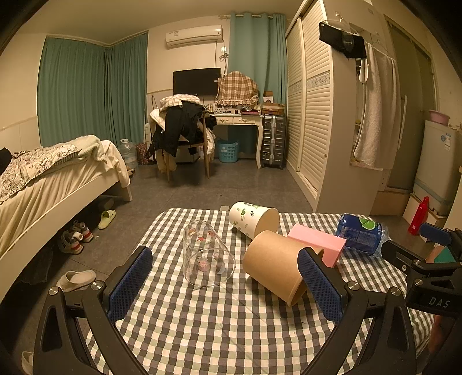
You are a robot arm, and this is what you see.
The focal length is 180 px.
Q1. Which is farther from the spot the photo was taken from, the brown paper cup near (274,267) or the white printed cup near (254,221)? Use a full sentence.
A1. Between the brown paper cup near (274,267) and the white printed cup near (254,221), the one lying at greater depth is the white printed cup.

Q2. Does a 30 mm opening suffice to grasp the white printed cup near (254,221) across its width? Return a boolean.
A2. False

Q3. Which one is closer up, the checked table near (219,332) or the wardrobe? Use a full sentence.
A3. Out of the checked table and the wardrobe, closest to the camera is the checked table.

